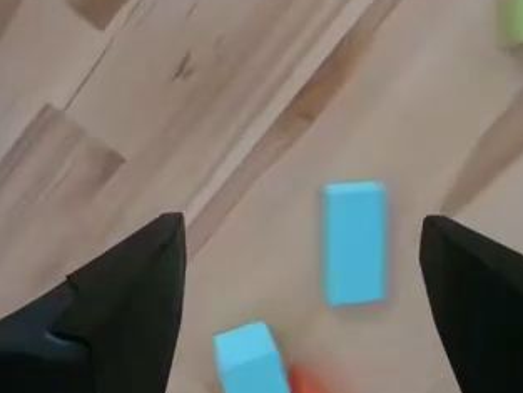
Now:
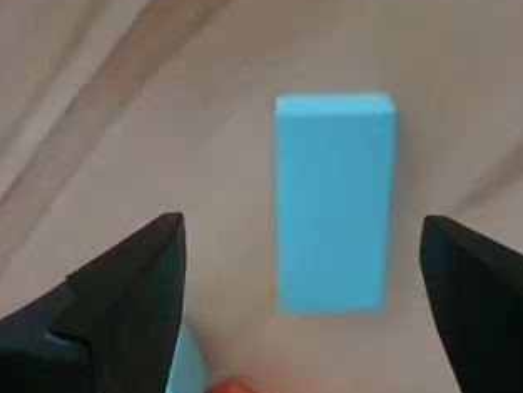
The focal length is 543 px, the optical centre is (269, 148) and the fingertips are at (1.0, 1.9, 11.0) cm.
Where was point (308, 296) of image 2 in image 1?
[348, 294]
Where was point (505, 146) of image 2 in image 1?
[437, 204]
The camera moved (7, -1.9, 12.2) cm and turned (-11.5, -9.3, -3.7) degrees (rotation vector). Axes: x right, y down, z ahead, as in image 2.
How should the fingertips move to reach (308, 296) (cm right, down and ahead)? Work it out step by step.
Same point in image 1: (348, 294)
Lens distortion: small
With the camera's turn undone = (348, 294) rotated by (11.5, 9.3, 3.7) degrees = (431, 192)
Shift in x = 431 - 308 = 123 px
Pixels from centre = 431 - 269 = 162 px
Depth = (focal length × move right - pixels from centre × move ahead) / shift = (543 × 7 - 162 × 12.2) / 123 = (3801 - 1976.4) / 123 = 1824.6 / 123 = 14.8 cm
Right of the camera = (x - centre x) × depth / focal length = (308 - 269) × 14.8 / 543 = 1.1 cm
Down from the camera = (y - centre y) × depth / focal length = (296 - 148) × 14.8 / 543 = 4.0 cm
Offset = (right, down, depth) - fingertips = (1.1, 4.0, 14.8) - (1.0, 1.9, 11.0) = (0.1, 2.1, 3.8) cm
Would the fingertips close on that exact spot? no
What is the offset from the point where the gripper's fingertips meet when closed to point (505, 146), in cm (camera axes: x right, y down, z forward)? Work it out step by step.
Same point in image 1: (437, 204)
Lens distortion: small
With the camera's turn undone = (437, 204) rotated by (11.5, 9.3, 3.7) degrees = (538, 109)
Shift in y = 109 - 146 = -37 px
Pixels from centre = 109 - 148 = -39 px
Depth = (focal length × move down - pixels from centre × move ahead) / shift = (543 × (-1.9) - (-39) × 12.2) / (-37) = (-1031.7 - (-475.8)) / (-37) = -555.9 / (-37) = 15.0 cm
Right of the camera = (x - centre x) × depth / focal length = (505 - 269) × 15.0 / 543 = 6.5 cm
Down from the camera = (y - centre y) × depth / focal length = (146 - 148) × 15.0 / 543 = -0.1 cm
Offset = (right, down, depth) - fingertips = (6.5, -0.1, 15.0) - (1.0, 1.9, 11.0) = (5.5, -2.0, 4.0) cm
Would the fingertips close on that exact spot? no
